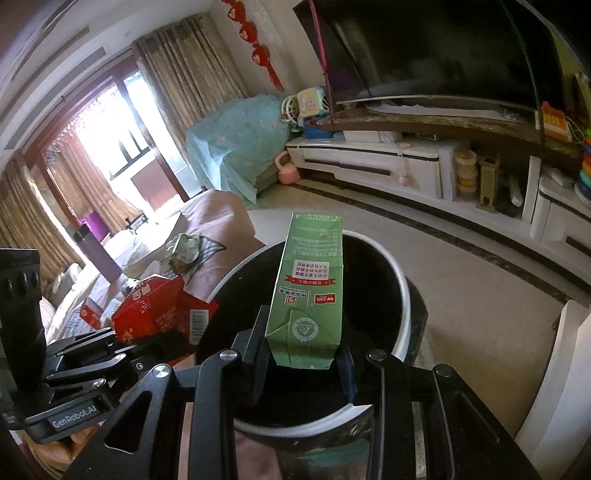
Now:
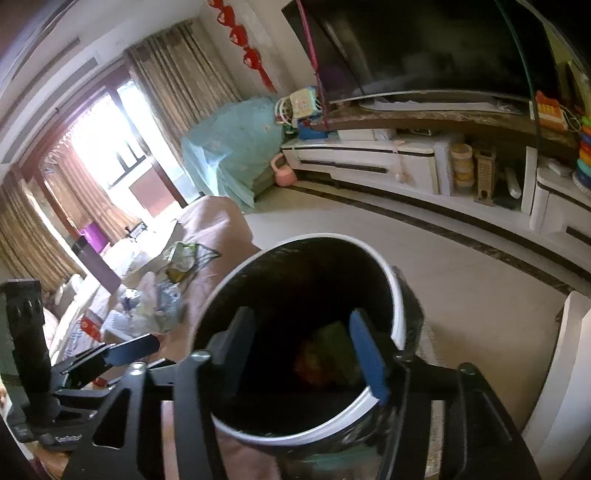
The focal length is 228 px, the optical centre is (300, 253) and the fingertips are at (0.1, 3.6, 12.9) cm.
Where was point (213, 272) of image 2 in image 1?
[218, 264]
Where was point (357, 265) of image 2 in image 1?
[367, 264]
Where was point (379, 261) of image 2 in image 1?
[390, 262]
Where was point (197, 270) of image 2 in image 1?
[201, 261]
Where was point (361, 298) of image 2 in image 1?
[369, 298]
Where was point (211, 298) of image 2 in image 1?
[217, 289]
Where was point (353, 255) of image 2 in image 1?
[365, 254]
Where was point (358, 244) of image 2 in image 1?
[371, 242]
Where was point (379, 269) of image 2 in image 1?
[390, 270]
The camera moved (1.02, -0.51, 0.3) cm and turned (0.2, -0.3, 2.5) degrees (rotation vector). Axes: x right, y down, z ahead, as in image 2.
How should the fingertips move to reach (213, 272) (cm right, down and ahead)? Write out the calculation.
In image 1: (218, 264)
Lens distortion: small
With the camera's turn undone = (218, 264) rotated by (-0.2, 0.3, -2.5) degrees = (220, 268)
Parallax in x = 220 - 213 = 7 px, too small to triangulate
Depth ≈ 31.7 cm
Right of the camera ≈ -12.7 cm
Down from the camera ≈ 2.8 cm
From the fingertips = (right, down, depth) - fingertips = (-12.7, 2.8, 31.7) - (0.1, 3.6, 12.9) = (-12.8, -0.8, 18.8) cm
Between the fingers? no
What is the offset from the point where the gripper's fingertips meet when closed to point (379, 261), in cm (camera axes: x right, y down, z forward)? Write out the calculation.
In image 1: (390, 262)
Lens distortion: too large to triangulate
Depth ≈ 16.7 cm
Right of the camera ≈ 6.0 cm
Down from the camera ≈ 0.6 cm
From the fingertips = (right, down, depth) - fingertips = (6.0, 0.6, 16.7) - (0.1, 3.6, 12.9) = (5.9, -3.0, 3.8) cm
Between the fingers? no
